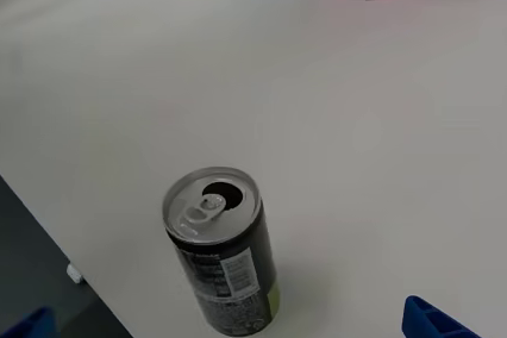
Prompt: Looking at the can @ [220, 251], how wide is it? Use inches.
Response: approximately 2.0 inches

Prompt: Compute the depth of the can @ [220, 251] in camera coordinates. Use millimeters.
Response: approximately 231 millimeters

